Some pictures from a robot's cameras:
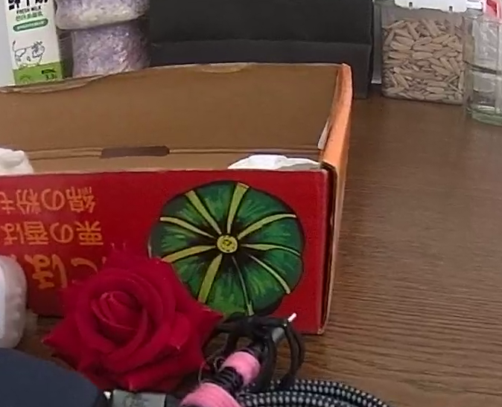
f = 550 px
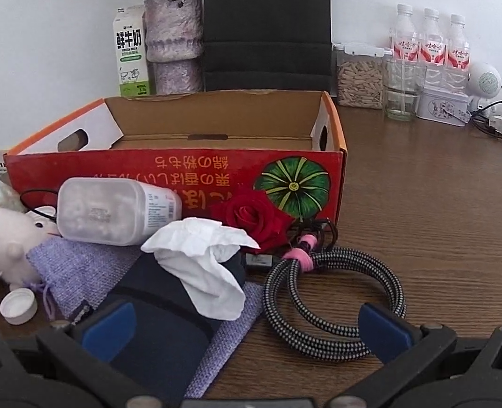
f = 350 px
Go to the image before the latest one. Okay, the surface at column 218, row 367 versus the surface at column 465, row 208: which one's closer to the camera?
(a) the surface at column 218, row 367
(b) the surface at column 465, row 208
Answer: a
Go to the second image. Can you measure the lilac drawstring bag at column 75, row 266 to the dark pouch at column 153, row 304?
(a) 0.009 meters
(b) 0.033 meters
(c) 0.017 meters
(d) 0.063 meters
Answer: d
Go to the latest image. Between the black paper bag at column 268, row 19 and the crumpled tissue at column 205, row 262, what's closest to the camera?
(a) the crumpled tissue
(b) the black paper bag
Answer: a
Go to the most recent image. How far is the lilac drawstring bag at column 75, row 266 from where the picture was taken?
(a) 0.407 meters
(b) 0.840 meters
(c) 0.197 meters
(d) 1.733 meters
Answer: c
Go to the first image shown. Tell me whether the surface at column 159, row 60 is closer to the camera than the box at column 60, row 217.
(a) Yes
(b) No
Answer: b
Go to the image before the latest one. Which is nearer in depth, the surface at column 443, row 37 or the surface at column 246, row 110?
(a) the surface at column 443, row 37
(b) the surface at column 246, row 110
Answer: b
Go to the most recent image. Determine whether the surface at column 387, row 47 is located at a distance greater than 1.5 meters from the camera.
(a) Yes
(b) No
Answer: b
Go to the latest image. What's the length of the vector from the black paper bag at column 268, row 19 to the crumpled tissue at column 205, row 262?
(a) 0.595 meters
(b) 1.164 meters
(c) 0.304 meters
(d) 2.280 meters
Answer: a
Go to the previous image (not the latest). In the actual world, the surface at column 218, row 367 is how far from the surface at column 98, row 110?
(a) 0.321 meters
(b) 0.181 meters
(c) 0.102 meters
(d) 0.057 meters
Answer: a
